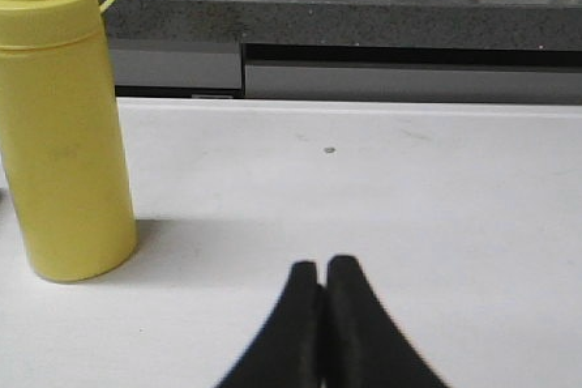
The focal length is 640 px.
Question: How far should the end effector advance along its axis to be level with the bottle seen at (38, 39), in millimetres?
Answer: roughly 205 millimetres

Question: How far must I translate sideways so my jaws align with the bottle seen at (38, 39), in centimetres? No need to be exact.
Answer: 14 centimetres left

